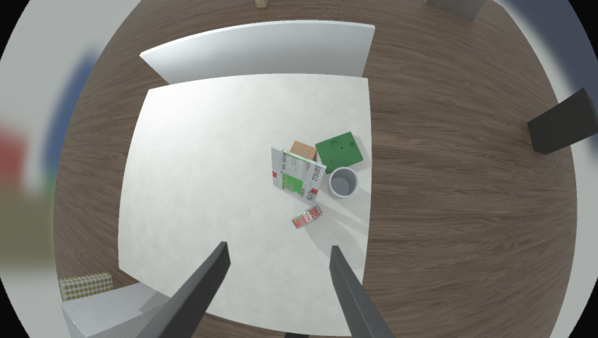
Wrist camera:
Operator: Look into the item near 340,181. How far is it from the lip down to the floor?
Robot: About 4.5 inches
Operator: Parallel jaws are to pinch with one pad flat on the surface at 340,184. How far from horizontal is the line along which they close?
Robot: About 90°
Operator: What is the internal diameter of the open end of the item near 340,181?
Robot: About 2.6 inches
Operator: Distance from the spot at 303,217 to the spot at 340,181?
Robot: About 6.7 inches
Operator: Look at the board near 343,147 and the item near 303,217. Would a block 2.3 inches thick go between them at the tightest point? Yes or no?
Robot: Yes
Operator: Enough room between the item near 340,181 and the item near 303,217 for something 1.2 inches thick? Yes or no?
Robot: Yes
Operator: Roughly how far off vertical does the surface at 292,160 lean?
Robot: About 25°
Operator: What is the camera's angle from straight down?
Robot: About 13°
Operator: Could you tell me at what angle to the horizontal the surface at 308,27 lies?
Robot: About 90°
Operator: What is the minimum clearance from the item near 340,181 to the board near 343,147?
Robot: About 0.6 inches
